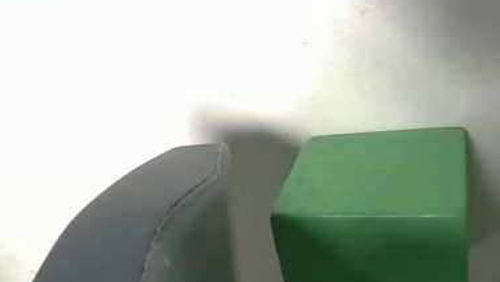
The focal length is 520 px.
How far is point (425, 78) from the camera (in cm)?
12.4
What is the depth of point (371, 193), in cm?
11.3
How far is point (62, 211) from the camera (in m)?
0.199
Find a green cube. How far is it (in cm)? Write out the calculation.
Pixel: (369, 208)
Edges: (276, 242), (467, 240)
Size in the image = √((467 - 276)² + (242 - 240)²) = 191 px
Physical size ≈ 4.0 cm
Distance from the camera = focal length · physical size / size in the image = 520 · 4.0 / 191 = 10.9 cm
